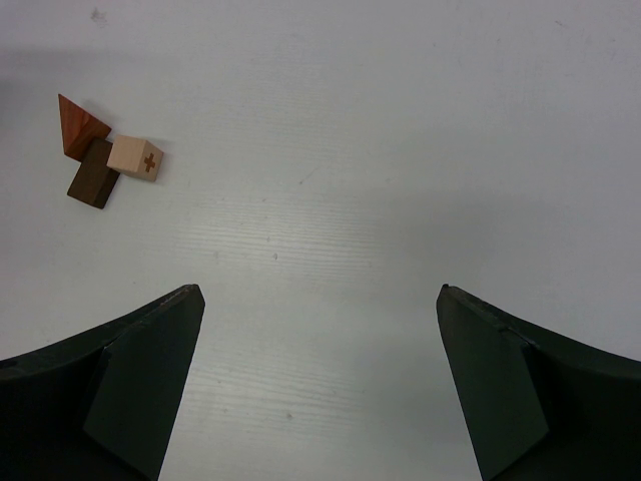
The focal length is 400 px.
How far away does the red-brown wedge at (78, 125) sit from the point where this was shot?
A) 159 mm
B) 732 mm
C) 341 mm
C
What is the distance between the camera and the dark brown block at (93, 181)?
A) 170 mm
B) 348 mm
B
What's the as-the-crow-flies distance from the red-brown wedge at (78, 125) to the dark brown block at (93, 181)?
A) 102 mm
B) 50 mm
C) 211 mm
B
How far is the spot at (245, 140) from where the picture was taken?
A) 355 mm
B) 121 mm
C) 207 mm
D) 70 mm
A
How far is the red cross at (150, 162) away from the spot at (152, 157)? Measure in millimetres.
5 mm.
